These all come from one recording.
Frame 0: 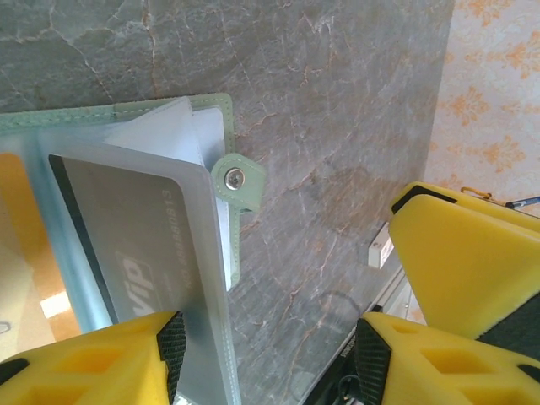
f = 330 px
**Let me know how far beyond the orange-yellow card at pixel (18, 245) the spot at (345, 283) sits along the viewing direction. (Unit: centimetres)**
Close to 25.7cm.

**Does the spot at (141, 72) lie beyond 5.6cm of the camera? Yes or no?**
yes

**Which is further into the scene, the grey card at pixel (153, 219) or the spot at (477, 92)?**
My answer is the spot at (477, 92).

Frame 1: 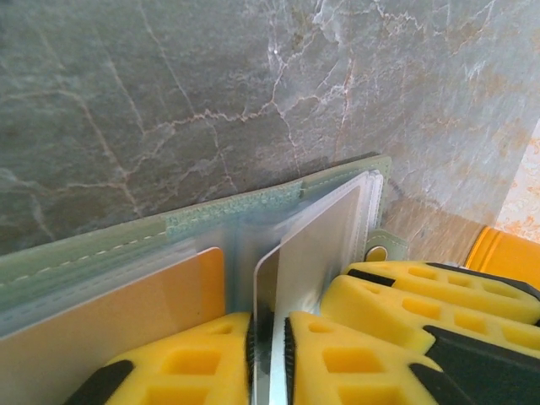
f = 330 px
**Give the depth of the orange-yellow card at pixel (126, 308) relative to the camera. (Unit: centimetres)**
I'd estimate 6.5cm.

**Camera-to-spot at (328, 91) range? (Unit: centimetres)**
Depth: 9.6cm.

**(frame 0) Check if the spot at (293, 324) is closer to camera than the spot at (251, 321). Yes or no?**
no

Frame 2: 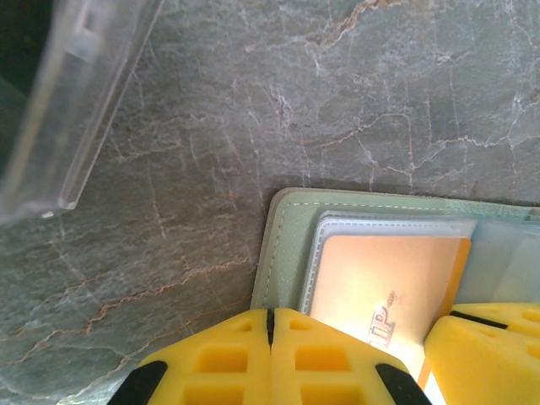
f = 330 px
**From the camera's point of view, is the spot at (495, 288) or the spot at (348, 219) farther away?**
The spot at (495, 288) is more distant.

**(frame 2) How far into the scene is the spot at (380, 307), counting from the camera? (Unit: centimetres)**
Close to 10.3cm.

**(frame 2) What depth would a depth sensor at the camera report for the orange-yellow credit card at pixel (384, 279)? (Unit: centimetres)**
Around 10.0cm.

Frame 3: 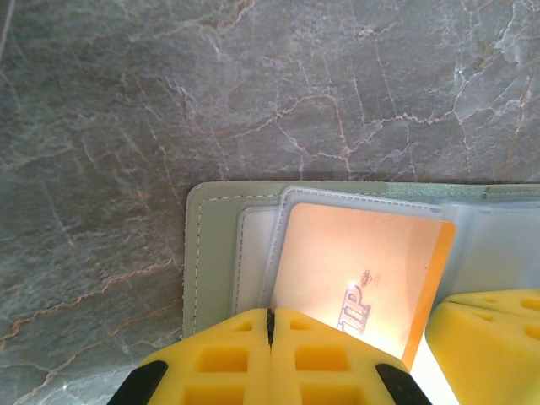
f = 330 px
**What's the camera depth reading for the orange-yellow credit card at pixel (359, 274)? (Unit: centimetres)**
I'd estimate 9.9cm.

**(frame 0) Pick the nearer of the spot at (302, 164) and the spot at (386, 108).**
The spot at (302, 164) is nearer the lens.

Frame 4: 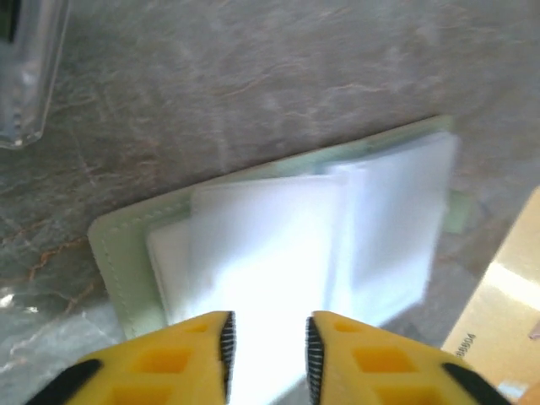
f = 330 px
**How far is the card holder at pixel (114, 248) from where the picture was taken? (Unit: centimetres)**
Maybe 9.4cm.

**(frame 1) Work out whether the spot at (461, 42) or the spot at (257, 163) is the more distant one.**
I think the spot at (461, 42).

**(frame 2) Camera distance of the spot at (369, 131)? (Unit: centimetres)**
Roughly 8.8cm from the viewpoint.

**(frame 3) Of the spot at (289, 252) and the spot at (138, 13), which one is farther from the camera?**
The farther one is the spot at (289, 252).

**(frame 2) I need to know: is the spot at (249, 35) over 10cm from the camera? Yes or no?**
no

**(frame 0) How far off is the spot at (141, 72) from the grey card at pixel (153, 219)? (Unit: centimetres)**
~6.9cm

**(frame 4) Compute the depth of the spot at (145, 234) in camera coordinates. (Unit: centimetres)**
Estimated at 9.8cm.

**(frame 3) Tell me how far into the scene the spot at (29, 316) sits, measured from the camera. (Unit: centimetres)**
The camera is 7.5cm from the spot at (29, 316).

